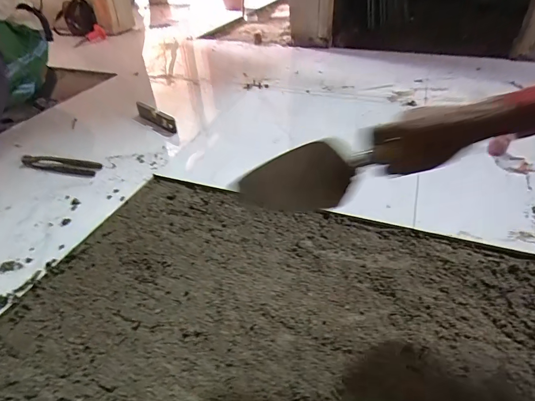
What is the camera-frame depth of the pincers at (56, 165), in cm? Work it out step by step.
Opposite edges: (21, 159), (101, 169)
Actual size across the view ≈ 20.7 cm
Apparent size = √((101 - 21)² + (169 - 159)²) = 81 px
Focal length ≈ 350 px
Depth = focal length × actual size / apparent size = 350 × 20.7 / 81 = 89.4 cm
